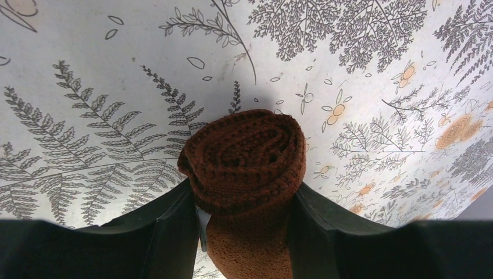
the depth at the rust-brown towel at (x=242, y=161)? 11.3 centimeters
